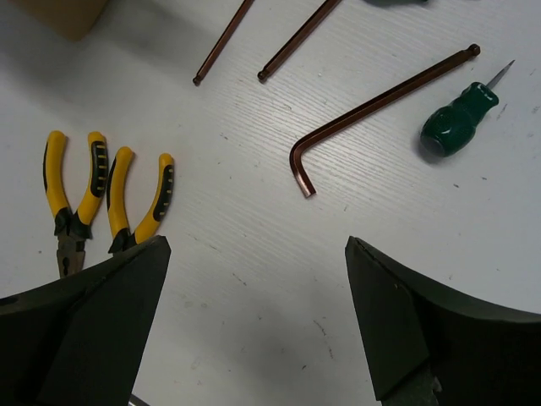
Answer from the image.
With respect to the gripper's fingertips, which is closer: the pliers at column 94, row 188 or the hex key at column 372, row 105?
hex key
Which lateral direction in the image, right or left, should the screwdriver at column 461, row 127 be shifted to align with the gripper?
left
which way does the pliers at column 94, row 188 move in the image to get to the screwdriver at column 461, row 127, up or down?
up
